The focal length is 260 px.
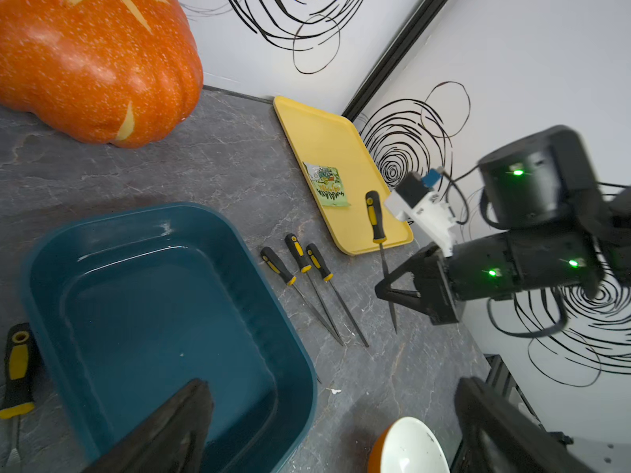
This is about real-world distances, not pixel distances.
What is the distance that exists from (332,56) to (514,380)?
33.25 inches

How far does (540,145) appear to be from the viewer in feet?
0.622

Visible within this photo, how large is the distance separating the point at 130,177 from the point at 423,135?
63.5 centimetres

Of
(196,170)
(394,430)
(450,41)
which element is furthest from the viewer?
(450,41)

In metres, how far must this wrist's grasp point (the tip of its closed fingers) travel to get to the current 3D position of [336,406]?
0.286

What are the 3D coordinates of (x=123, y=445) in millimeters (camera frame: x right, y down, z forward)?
(-46, 47, 66)

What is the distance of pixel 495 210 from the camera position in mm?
225

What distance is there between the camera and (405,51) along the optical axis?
66.3 cm

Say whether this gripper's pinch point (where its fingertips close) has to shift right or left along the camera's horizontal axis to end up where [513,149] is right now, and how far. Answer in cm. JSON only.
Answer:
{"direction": "right", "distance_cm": 15.3}

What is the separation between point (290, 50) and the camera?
1.847 feet

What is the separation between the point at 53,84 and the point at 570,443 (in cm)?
68.3

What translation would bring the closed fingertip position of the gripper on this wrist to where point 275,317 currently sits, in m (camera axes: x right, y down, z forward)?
(-0.048, 0.031, 0.194)

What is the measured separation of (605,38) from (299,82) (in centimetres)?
57.8

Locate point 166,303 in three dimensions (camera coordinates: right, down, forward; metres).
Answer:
(-0.154, 0.066, 0.286)

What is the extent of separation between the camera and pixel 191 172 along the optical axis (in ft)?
1.282

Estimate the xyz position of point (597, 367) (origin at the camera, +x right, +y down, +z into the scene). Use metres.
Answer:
(0.572, 0.248, 0.493)

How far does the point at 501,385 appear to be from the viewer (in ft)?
1.822

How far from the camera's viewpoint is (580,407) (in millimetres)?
520

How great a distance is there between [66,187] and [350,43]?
0.602 m

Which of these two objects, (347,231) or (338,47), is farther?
(338,47)

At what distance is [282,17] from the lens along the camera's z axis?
50.4 centimetres

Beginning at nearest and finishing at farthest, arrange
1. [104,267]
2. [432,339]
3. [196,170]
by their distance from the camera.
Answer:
[104,267]
[196,170]
[432,339]

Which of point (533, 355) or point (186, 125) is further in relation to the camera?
point (533, 355)

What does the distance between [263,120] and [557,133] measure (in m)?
0.486

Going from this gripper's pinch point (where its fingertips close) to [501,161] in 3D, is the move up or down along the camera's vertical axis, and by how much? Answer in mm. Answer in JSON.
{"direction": "up", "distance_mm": 107}

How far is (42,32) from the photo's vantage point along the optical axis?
224 millimetres

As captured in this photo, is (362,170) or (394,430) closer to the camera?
(394,430)
